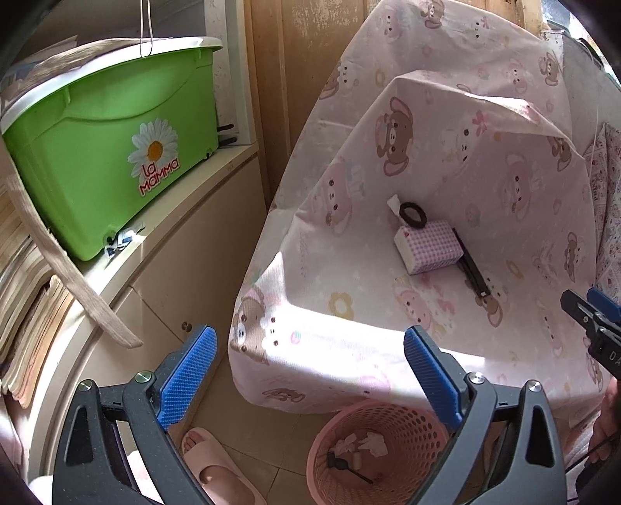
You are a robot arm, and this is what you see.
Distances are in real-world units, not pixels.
From pixel column 305, row 98 to pixel column 269, row 458 it is 94 cm.
From pixel column 196, row 361 to pixel column 377, row 95 it is 40 cm.
From pixel column 306, row 98 to pixel column 351, row 366 it is 66 cm.
In the depth comparison of pixel column 269, row 458 and pixel column 196, row 361, the closer one is pixel column 196, row 361.
Between pixel column 377, row 95 and pixel column 305, row 98, the one lying at greater depth is pixel column 305, row 98.
